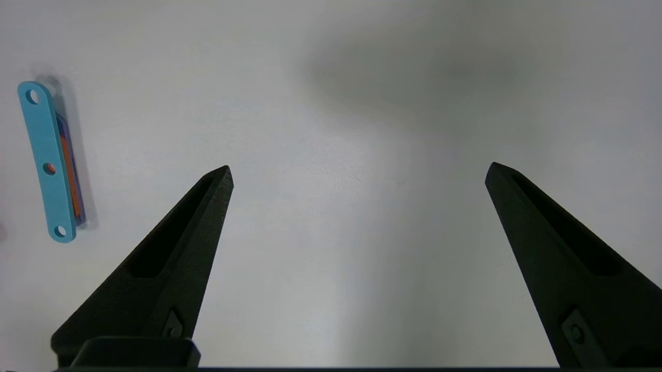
the blue bar observed depth: 23 cm
the blue bar long side: 12 cm
